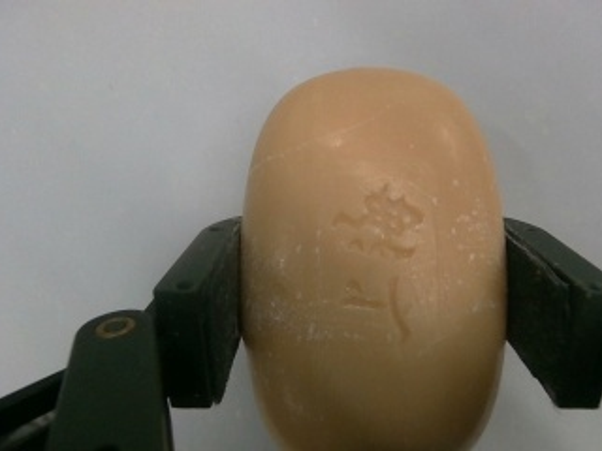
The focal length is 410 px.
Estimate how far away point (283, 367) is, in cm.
7.8
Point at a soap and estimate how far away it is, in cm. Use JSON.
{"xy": [373, 243], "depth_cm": 7.5}
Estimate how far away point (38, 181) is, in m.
0.129
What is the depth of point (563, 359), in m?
0.070
